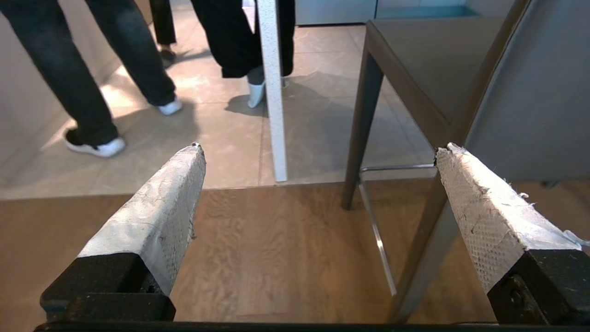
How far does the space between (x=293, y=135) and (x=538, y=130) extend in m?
1.014

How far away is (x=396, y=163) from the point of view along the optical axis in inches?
43.74

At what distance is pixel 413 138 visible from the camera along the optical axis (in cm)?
121.8

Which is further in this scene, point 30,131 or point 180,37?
point 180,37

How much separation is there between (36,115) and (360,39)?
183.9 centimetres

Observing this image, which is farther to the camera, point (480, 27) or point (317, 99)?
point (317, 99)

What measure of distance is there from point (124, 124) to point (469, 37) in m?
1.346

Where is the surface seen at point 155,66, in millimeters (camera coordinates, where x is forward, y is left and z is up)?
(1220, 585, 430)

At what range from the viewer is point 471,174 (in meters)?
0.097

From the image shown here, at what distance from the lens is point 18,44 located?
3.693 ft

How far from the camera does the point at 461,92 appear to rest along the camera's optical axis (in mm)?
354

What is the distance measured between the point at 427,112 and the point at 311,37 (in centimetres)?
192.2

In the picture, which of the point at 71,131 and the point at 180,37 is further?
the point at 180,37

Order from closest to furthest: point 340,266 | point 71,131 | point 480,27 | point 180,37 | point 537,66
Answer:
point 537,66 < point 480,27 < point 340,266 < point 71,131 < point 180,37

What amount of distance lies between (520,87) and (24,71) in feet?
5.146

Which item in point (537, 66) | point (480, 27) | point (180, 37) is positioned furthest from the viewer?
point (180, 37)

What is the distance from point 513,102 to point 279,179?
0.845 metres

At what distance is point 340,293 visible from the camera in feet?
2.506

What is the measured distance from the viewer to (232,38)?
46.64 inches

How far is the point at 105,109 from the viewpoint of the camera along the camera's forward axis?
1063mm

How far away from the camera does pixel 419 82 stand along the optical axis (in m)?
0.378

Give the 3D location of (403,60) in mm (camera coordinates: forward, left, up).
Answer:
(428, -154, 160)

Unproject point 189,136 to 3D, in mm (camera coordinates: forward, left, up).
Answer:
(1260, 454, 144)
